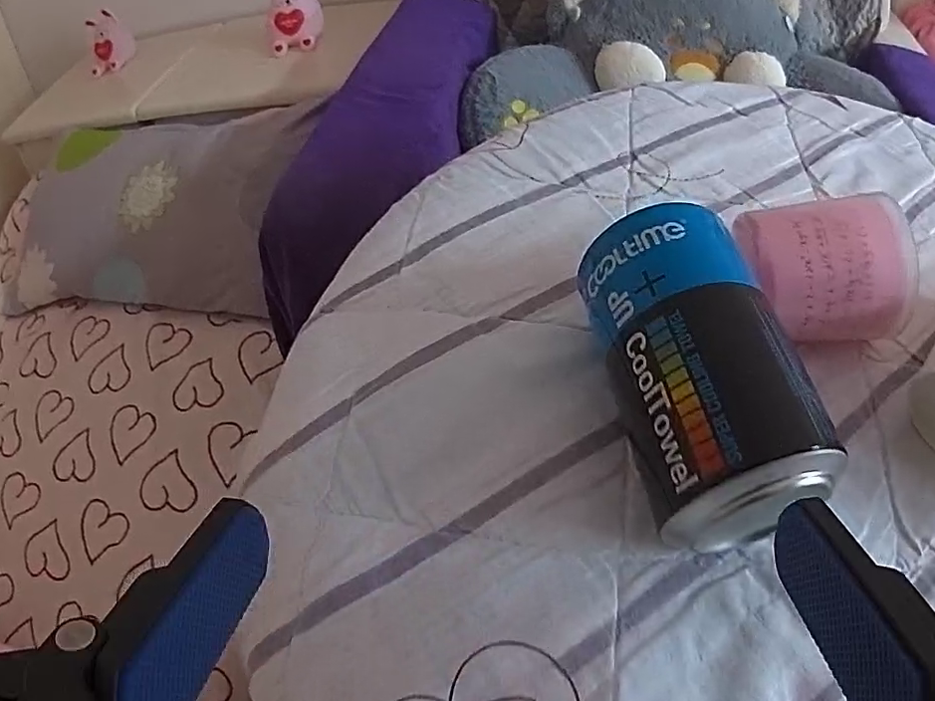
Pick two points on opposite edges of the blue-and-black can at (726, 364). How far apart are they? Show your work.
Physical size ≈ 5.9 cm
Endpoints: (619, 402), (788, 343)
Size in the image = √((788 − 619)² + (402 − 343)²) = 179 px
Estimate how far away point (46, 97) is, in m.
1.09
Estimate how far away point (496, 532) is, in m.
0.20
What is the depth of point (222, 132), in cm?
87.5
